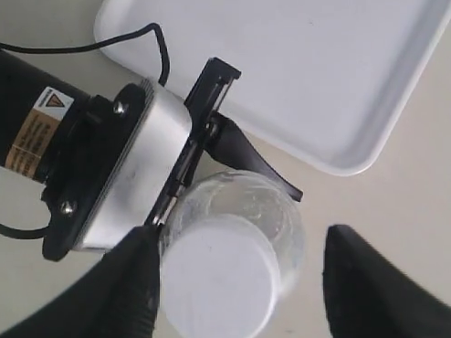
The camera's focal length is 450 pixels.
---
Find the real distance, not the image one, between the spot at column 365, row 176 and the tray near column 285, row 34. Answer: The spot at column 365, row 176 and the tray near column 285, row 34 sit about 136 millimetres from each other.
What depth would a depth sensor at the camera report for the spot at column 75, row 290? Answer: From the lens, the spot at column 75, row 290 is about 87 millimetres away.
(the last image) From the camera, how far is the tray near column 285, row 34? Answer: Looking through the camera, the tray near column 285, row 34 is about 373 millimetres away.
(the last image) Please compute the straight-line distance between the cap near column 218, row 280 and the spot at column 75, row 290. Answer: The vector from the cap near column 218, row 280 to the spot at column 75, row 290 has a length of 66 millimetres.
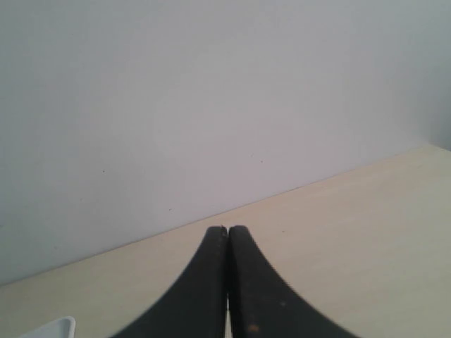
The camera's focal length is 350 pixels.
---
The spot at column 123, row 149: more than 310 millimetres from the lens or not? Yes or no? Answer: Yes.
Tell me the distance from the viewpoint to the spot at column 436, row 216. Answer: The z-distance from the camera to the spot at column 436, row 216 is 512 millimetres.
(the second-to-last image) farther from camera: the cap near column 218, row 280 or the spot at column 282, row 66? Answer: Between the cap near column 218, row 280 and the spot at column 282, row 66, the object deeper in the scene is the spot at column 282, row 66.
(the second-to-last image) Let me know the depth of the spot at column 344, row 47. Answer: The spot at column 344, row 47 appears at a camera distance of 367 millimetres.
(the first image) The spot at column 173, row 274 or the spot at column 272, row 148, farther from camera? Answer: Of the spot at column 173, row 274 and the spot at column 272, row 148, the camera is farther from the spot at column 272, row 148.
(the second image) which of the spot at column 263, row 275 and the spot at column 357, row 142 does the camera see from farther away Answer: Of the two, the spot at column 263, row 275 and the spot at column 357, row 142, the farther is the spot at column 357, row 142.
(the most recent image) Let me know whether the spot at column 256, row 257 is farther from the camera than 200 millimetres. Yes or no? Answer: No.
